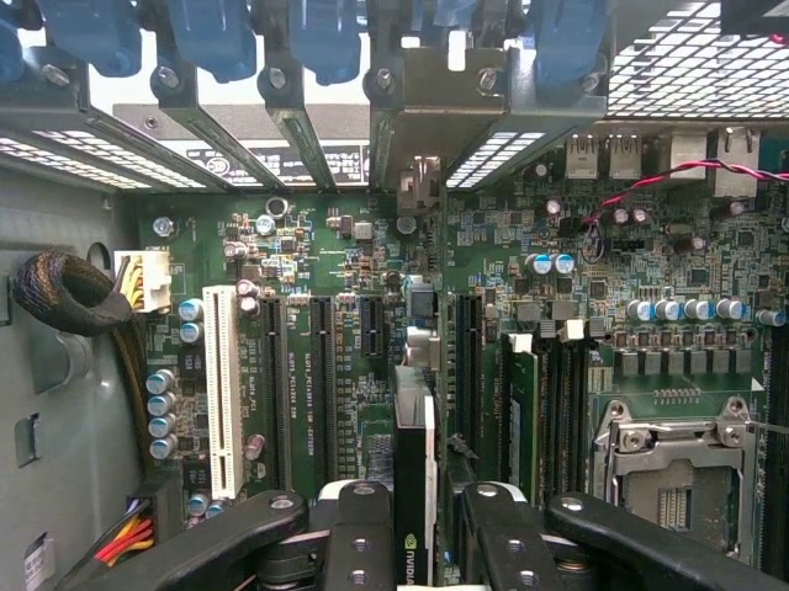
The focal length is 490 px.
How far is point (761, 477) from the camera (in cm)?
22.2
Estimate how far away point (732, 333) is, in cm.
21.5
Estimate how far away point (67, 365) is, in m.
0.162
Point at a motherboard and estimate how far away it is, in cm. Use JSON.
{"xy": [587, 341], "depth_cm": 20.0}
